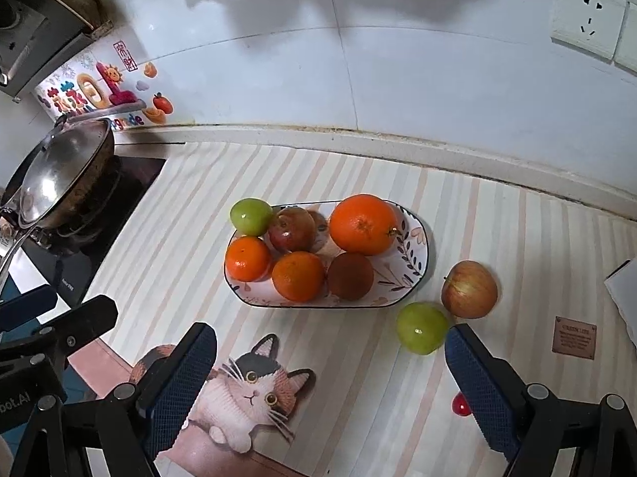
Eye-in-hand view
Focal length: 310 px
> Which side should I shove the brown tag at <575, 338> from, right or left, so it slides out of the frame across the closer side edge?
Left
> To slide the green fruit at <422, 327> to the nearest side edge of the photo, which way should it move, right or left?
Right
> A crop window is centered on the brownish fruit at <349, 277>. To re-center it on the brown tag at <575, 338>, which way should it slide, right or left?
Right
